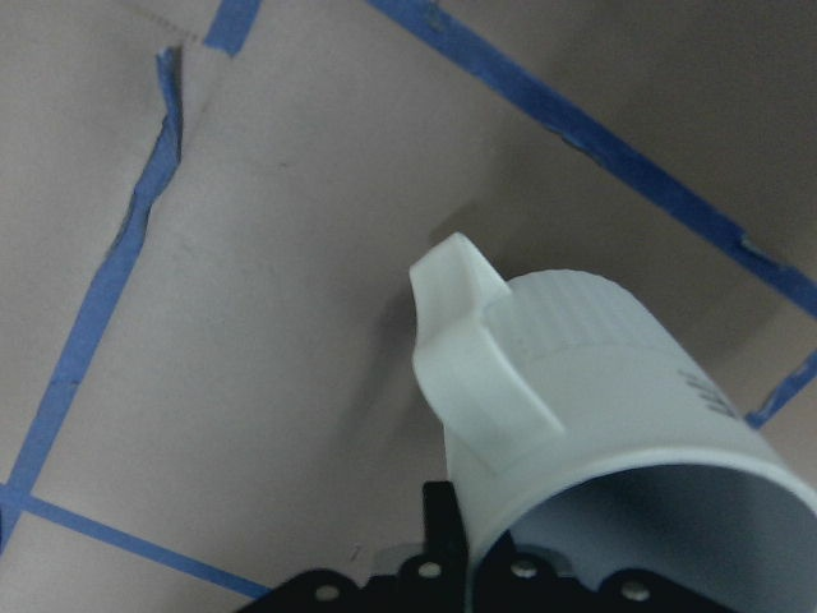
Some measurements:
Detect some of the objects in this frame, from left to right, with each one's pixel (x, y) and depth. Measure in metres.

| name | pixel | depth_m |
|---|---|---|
| blue tape | [10, 498] | 0.245 |
| blue tape | [97, 307] | 0.208 |
| blue tape | [425, 19] | 0.171 |
| blue tape | [764, 414] | 0.240 |

